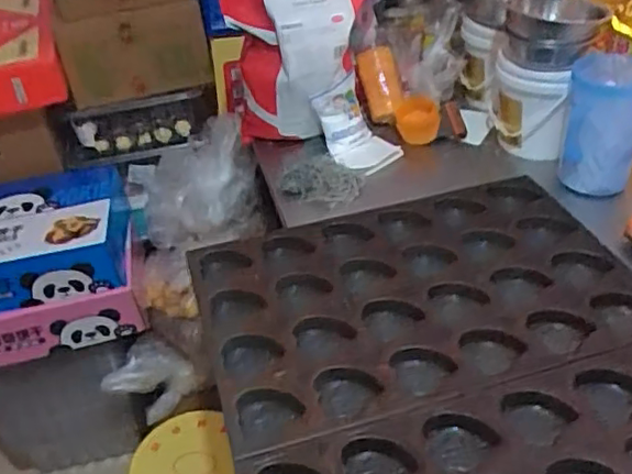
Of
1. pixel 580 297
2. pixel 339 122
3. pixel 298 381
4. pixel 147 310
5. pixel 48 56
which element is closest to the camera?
pixel 298 381

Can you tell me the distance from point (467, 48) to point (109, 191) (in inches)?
32.95

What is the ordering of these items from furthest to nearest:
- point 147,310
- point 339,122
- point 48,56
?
point 48,56 > point 147,310 > point 339,122

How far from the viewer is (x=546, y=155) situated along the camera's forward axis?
124.1cm

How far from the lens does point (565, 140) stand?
1.170 m

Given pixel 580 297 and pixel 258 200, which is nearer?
pixel 580 297

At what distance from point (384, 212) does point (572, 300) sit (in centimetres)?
33.5

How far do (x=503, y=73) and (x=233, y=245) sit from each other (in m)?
0.590

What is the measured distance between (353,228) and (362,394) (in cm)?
32.8

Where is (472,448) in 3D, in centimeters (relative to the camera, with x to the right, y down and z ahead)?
(17.7, 24.0, 76.6)

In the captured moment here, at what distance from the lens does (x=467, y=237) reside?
1.072m

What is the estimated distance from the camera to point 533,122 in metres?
1.227

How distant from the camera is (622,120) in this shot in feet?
3.513

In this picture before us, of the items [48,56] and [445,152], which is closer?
[445,152]

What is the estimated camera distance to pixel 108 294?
1.363m

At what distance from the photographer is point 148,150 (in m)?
1.559

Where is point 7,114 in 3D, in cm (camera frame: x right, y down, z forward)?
(-64.8, -25.6, 142.9)

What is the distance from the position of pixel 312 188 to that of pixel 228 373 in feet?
1.325

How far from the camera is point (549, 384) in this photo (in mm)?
820

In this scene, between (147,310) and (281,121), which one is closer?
(281,121)

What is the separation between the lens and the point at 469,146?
1323mm

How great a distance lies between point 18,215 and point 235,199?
44.1 centimetres

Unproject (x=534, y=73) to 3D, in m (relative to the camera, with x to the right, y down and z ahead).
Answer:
(0.381, -0.285, 1.170)
